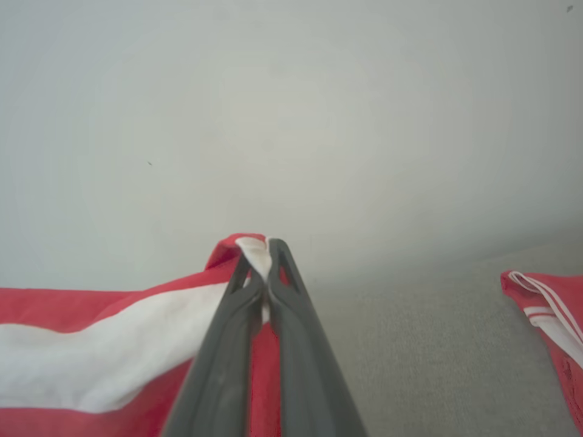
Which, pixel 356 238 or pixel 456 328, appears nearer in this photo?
pixel 456 328

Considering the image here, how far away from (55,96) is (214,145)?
0.274m

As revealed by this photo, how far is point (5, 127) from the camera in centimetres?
50.6

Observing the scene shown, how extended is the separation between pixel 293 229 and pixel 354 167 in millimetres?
145

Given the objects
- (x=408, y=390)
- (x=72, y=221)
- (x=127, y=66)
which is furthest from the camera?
(x=72, y=221)

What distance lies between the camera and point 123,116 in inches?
18.50

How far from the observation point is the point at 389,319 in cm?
36.4

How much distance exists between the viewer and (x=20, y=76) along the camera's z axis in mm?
460

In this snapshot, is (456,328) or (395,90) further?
(395,90)

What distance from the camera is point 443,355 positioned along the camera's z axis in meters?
0.294

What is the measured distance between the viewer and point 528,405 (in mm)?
227

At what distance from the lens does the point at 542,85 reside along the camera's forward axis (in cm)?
36.3

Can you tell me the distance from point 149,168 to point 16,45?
0.849 feet

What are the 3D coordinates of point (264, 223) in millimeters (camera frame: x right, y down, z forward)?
(-47, 9, 517)

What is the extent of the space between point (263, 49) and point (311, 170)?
171 millimetres

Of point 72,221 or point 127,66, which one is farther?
point 72,221

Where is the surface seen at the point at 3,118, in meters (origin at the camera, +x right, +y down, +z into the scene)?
(-0.503, -0.177, 0.498)

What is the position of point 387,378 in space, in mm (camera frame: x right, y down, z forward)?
(97, 162, 295)

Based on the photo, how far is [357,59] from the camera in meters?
0.386

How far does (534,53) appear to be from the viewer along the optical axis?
0.351 meters

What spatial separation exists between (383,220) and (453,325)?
0.643ft

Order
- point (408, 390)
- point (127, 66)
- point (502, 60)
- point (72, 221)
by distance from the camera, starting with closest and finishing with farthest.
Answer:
1. point (408, 390)
2. point (502, 60)
3. point (127, 66)
4. point (72, 221)

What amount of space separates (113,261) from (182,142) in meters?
0.341
